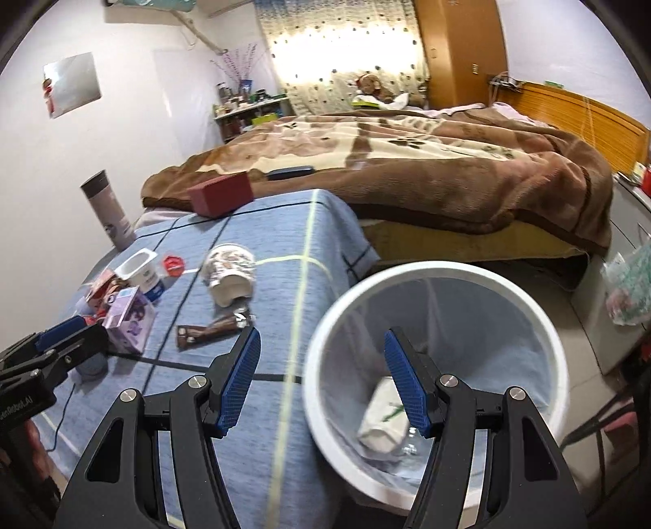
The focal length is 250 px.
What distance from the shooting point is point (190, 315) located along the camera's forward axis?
0.874 feet

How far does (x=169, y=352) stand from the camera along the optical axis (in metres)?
0.229

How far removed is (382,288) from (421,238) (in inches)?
15.55

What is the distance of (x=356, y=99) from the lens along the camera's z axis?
2.041 meters

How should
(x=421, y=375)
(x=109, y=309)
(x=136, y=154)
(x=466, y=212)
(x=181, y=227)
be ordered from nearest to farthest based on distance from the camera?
1. (x=421, y=375)
2. (x=109, y=309)
3. (x=181, y=227)
4. (x=466, y=212)
5. (x=136, y=154)

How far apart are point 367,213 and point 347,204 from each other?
0.078m

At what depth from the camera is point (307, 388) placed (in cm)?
17.8

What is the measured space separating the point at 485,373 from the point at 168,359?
356 mm

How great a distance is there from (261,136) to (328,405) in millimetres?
1379

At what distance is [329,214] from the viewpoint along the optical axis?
1.348ft

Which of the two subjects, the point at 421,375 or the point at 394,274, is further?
the point at 394,274

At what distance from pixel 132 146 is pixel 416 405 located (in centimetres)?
180.1

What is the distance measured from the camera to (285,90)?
2.018 m

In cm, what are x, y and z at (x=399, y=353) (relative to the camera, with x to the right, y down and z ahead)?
(3.2, 3.3, 9.3)

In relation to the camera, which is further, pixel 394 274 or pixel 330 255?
pixel 330 255

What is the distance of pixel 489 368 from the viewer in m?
0.225

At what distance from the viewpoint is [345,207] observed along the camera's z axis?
0.503m

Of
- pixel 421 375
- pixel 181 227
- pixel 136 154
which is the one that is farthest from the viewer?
pixel 136 154

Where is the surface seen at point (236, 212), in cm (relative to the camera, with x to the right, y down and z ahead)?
(-15.7, -11.0, 45.1)

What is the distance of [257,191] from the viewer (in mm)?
647

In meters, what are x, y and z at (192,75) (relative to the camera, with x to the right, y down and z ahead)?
(-1.136, -1.747, 1.515)

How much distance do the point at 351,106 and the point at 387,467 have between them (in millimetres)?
2730

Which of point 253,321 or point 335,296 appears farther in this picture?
point 335,296
